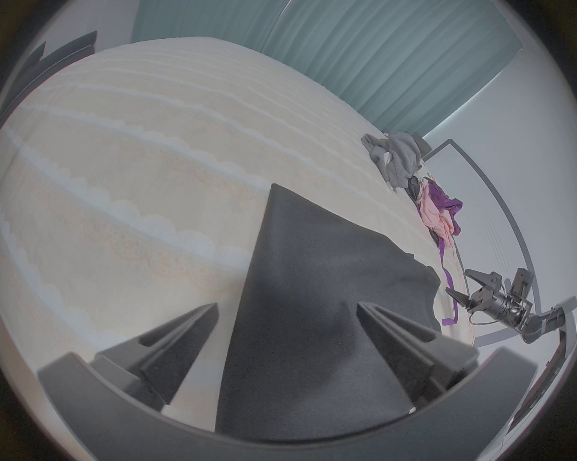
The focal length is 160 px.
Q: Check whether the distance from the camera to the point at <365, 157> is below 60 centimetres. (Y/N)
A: Y
